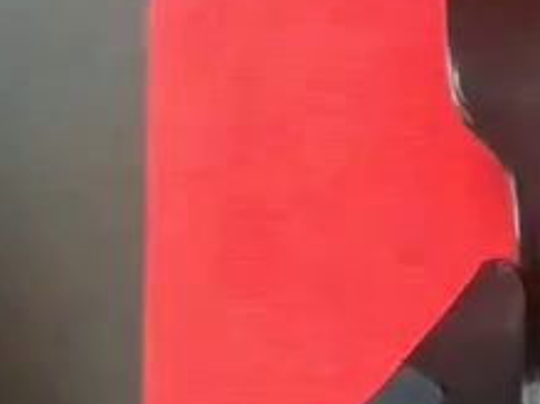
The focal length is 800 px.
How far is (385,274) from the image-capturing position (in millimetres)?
111

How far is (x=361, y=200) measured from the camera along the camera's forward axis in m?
0.11

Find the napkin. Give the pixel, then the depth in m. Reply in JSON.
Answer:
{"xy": [292, 102], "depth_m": 0.110}

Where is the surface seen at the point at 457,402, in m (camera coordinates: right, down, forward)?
(0.015, 0.017, 0.065)

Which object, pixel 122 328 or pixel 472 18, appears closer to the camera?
pixel 472 18

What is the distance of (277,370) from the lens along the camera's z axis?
0.390 feet

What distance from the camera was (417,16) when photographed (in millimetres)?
103

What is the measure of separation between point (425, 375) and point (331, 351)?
4.5 centimetres

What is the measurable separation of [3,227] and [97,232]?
0.02 meters

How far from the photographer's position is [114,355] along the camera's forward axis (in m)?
0.14

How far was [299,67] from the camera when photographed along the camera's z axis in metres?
0.11

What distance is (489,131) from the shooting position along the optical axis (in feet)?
0.31

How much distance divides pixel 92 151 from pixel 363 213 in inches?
1.92

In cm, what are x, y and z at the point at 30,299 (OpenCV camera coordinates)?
(-3.8, 1.6, 14.4)

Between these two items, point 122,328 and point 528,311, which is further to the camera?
point 122,328

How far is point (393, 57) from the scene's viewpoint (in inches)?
4.13

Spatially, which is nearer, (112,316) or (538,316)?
(538,316)
